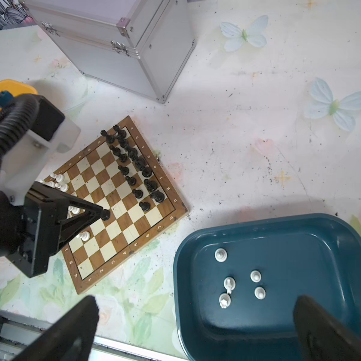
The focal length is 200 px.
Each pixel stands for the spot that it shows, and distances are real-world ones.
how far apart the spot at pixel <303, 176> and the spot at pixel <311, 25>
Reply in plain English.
The distance of the spot at pixel <303, 176> from the spot at pixel <311, 25> is about 308 mm.
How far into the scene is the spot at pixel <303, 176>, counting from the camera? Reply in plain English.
The scene depth at the spot at pixel <303, 176> is 328 mm.
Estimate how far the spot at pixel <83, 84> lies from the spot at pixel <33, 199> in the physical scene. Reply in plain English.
Measured in 3D, the distance from the spot at pixel <33, 199> to the spot at pixel <83, 84> is 429 mm.
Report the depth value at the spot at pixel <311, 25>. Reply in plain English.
From the lens, the spot at pixel <311, 25> is about 409 mm away.
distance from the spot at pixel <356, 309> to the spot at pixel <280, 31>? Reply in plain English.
Taking depth into account, the spot at pixel <356, 309> and the spot at pixel <280, 31> are 487 mm apart.
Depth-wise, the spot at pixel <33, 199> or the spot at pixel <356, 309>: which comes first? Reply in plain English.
Looking at the spot at pixel <33, 199> and the spot at pixel <356, 309>, what sits nearer the lens is the spot at pixel <33, 199>.
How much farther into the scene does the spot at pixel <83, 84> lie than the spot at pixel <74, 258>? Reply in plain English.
The depth offset of the spot at pixel <83, 84> relative to the spot at pixel <74, 258> is 152 mm.
